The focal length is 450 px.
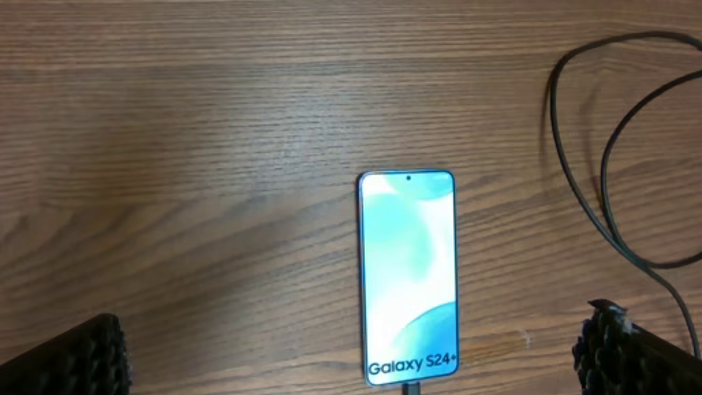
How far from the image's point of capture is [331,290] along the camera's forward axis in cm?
32.7

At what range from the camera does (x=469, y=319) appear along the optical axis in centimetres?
35.9

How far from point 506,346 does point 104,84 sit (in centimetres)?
35.8

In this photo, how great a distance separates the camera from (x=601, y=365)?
0.082 m

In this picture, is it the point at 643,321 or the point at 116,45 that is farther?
the point at 643,321

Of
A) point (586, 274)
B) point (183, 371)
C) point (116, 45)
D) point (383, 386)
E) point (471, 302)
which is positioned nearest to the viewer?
point (116, 45)

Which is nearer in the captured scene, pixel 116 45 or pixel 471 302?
pixel 116 45

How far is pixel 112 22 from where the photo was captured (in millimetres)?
278

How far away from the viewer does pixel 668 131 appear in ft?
1.327

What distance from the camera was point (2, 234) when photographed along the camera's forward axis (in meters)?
0.268

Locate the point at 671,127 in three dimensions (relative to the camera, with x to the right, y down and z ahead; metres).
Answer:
(0.291, -0.063, 0.405)

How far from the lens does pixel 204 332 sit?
0.998ft

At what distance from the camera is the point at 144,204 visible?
0.290 m

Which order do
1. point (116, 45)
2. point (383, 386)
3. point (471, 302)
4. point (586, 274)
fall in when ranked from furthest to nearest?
1. point (586, 274)
2. point (471, 302)
3. point (383, 386)
4. point (116, 45)

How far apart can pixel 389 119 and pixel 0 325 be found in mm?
290

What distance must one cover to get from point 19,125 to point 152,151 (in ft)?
0.260

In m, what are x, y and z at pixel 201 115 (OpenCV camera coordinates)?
(-0.102, -0.056, 0.296)

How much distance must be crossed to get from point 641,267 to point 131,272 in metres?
0.411

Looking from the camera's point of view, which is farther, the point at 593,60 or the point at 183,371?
the point at 593,60

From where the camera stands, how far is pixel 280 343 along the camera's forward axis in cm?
31.9

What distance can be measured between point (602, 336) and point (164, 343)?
28.4 centimetres

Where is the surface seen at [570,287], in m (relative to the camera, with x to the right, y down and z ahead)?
(0.186, 0.076, 0.384)

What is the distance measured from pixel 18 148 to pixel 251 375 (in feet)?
0.697
